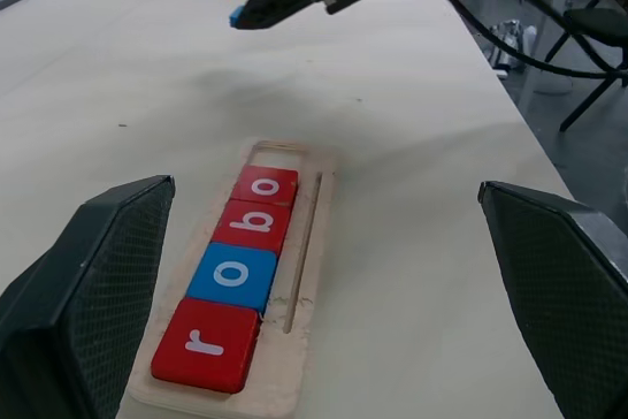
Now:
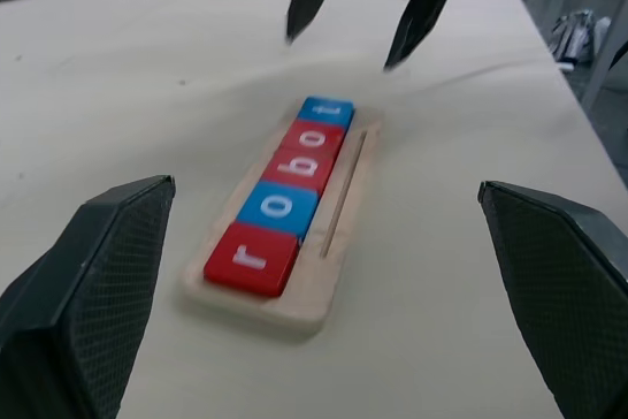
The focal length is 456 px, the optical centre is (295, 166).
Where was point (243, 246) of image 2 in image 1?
[196, 331]
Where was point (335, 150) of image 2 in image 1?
[290, 199]
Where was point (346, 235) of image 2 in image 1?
[311, 302]
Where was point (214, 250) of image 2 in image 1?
[163, 338]
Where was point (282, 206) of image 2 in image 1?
[237, 273]
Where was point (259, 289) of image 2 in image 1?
[217, 384]
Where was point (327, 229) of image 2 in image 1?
[289, 296]
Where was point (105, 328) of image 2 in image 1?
on the gripper
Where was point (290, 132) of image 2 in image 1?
[240, 181]
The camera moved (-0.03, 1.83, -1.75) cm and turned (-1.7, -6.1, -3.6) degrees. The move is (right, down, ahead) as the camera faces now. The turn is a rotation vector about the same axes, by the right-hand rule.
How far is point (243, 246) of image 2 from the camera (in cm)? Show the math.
Same point in image 1: (196, 331)
Lens distortion: small
With the camera's turn undone = (196, 331) rotated by (1.7, 6.1, 3.6) degrees = (237, 308)
Parallax in y = 308 - 246 = 62 px
Pixels from centre = 308 - 166 = 142 px
Depth = (focal length * move down - pixels from centre * move ahead) / parallax = (456 * 1.83 - 142 * (-1.75)) / 62 = (834.48 - (-248.5)) / 62 = 1082.98 / 62 = 17.5 cm
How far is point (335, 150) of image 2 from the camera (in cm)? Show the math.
Same point in image 1: (290, 199)
Lens distortion: small
With the camera's turn undone = (290, 199) rotated by (1.7, 6.1, 3.6) degrees = (337, 187)
Parallax in y = 187 - 150 = 37 px
Pixels from centre = 187 - 166 = 21 px
Depth = (focal length * move down - pixels from centre * move ahead) / parallax = (456 * 1.83 - 21 * (-1.75)) / 37 = (834.48 - (-36.75)) / 37 = 871.23 / 37 = 23.5 cm
